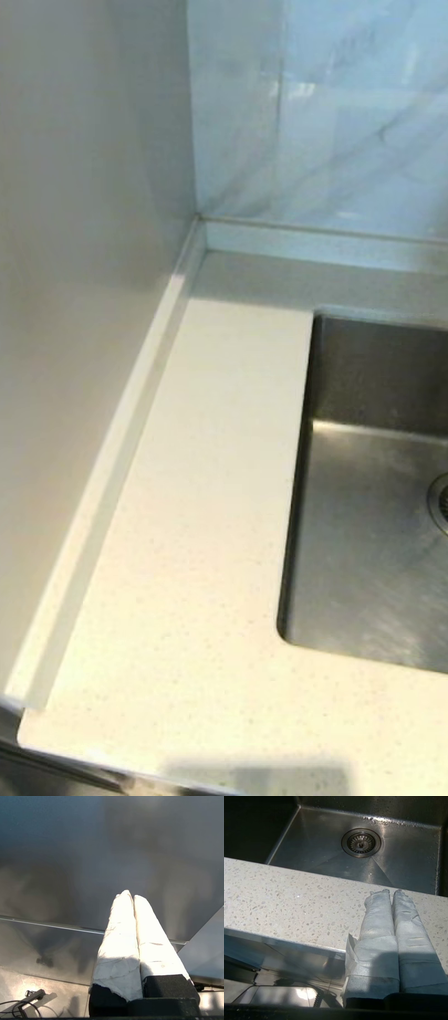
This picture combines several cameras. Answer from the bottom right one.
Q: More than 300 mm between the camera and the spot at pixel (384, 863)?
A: Yes
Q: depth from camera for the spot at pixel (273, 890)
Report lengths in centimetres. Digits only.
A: 28.5
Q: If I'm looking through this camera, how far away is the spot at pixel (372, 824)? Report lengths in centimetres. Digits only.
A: 63.3
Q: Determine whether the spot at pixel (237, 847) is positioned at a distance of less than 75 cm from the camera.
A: Yes
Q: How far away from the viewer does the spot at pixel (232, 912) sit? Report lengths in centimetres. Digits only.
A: 27.8
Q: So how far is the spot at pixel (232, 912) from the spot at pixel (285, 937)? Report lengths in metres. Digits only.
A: 0.079
